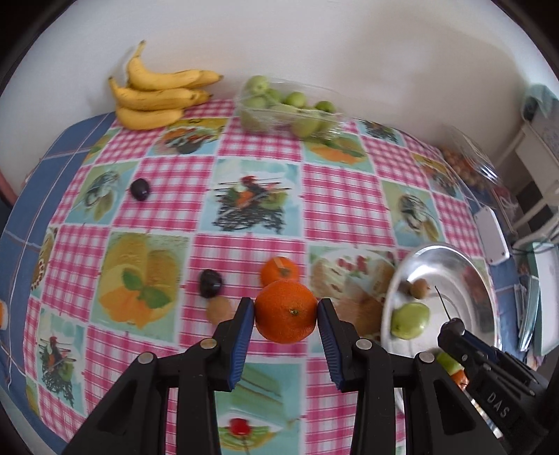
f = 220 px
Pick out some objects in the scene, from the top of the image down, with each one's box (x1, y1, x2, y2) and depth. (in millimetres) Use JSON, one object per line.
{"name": "yellow banana", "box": [186, 70, 223, 89], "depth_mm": 294}
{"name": "green fruit", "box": [245, 76, 269, 95], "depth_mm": 288}
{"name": "clear plastic fruit container", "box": [235, 77, 348, 139], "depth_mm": 263}
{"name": "yellow banana", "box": [109, 77, 199, 111], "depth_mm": 245}
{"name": "green fruit", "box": [265, 88, 282, 105], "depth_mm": 324}
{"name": "yellow banana", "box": [192, 89, 213, 105], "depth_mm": 324}
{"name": "green fruit", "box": [283, 92, 306, 108], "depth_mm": 323}
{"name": "green fruit", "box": [242, 96, 268, 108], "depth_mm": 308}
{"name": "green fruit", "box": [315, 100, 336, 113], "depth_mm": 326}
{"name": "yellow banana", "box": [116, 105, 183, 130], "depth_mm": 275}
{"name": "green fruit", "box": [239, 111, 268, 132], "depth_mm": 290}
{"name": "green fruit", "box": [291, 118, 321, 139], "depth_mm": 292}
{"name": "silver metal bowl", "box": [381, 243, 498, 357], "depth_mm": 234}
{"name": "brown round fruit", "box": [409, 278, 430, 300], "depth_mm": 212}
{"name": "brown round fruit", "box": [206, 296, 234, 325], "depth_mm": 174}
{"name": "green fruit", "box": [391, 302, 430, 340], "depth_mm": 180}

